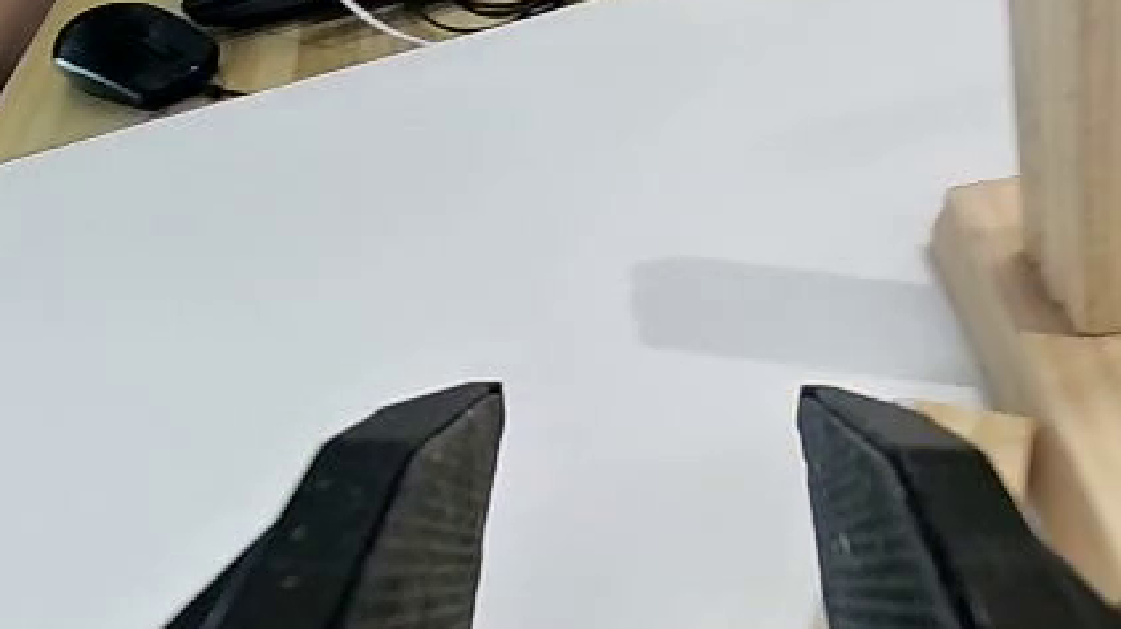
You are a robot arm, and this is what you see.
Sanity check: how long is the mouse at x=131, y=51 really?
roughly 4 inches

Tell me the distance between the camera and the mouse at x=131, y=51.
roughly 17 inches

